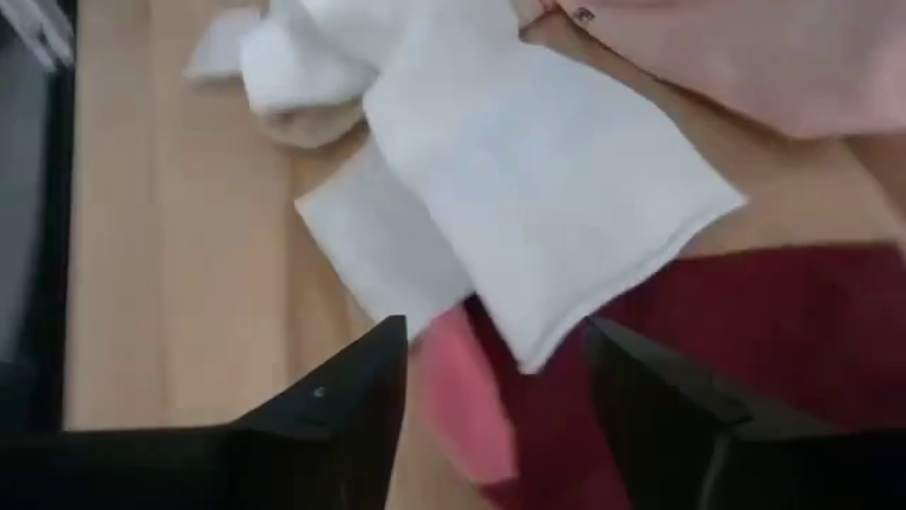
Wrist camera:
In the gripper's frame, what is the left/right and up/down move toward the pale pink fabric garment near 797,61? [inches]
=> 3.8 to the right / 2.5 up
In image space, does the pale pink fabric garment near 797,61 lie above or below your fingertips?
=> above
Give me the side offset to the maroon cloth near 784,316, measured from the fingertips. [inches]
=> 3.4 to the right
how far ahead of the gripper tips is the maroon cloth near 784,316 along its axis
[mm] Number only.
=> 26
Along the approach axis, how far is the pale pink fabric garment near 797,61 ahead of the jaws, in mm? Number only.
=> 62
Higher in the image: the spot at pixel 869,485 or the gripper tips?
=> the gripper tips
